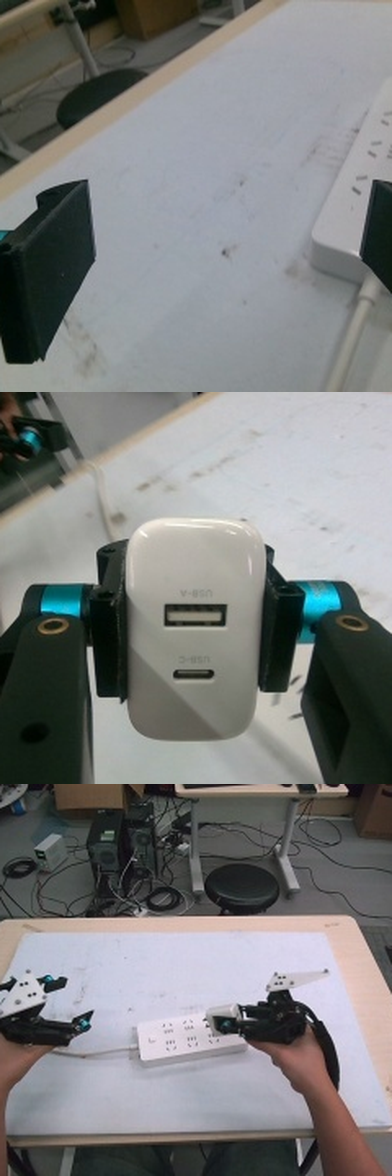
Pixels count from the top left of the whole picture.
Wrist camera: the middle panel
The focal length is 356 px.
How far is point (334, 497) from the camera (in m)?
0.319
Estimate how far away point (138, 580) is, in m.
0.089
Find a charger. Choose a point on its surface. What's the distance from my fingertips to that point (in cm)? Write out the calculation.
Where the fingertips would meet: at (180, 608), depth ~ 11.2 cm
Charger: at (194, 629), depth ~ 9.0 cm
Forward = object depth - fingertip depth = 9.0 - 11.2 = -2.2 cm
Right of the fingertips ~ 0.2 cm
Down from the fingertips ~ 0.4 cm
Distance = sqrt(forward**2 + right**2 + down**2) = sqrt((-2.2)**2 + 0.2**2 + 0.4**2) = 2.2 cm
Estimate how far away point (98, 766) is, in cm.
23.1
